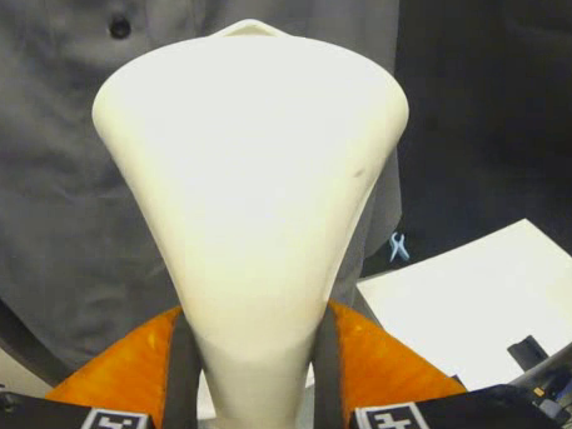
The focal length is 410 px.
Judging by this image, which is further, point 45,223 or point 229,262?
point 45,223

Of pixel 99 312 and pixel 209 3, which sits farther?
pixel 99 312

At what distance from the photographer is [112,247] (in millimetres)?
324

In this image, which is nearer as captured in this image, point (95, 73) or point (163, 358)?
point (163, 358)

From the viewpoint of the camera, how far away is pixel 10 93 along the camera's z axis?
232 mm

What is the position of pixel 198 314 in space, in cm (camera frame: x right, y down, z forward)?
(-2.7, 3.8, 12.8)

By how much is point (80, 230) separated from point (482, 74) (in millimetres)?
1132

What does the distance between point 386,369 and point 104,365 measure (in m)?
0.075

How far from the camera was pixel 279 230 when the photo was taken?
4.94 inches

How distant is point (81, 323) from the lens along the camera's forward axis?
0.342 meters

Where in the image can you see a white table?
(483, 290)

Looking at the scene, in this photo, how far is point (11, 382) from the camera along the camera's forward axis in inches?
16.55

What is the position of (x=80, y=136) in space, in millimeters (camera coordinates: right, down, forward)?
(-151, -61, 270)

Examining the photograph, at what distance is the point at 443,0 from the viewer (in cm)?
100.1

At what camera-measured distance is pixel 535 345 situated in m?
0.633

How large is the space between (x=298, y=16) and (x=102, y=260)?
0.283 meters

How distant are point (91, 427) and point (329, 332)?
79 millimetres

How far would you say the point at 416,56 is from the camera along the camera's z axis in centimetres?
115.5

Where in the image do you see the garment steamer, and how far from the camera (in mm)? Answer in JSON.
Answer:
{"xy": [252, 203], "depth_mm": 125}
